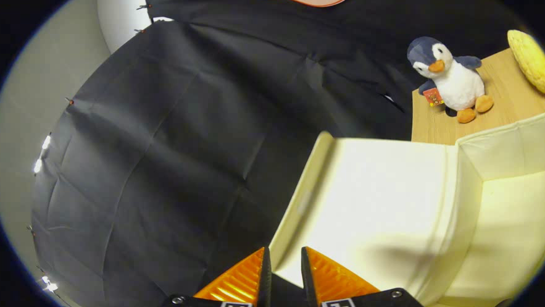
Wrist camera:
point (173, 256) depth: 58.4 cm.
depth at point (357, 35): 57.5 cm.
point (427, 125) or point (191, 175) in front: Point (427, 125).
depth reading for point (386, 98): 77.5 cm.
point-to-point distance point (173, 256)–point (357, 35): 114.0 cm.
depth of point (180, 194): 65.9 cm.
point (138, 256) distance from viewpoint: 55.6 cm.
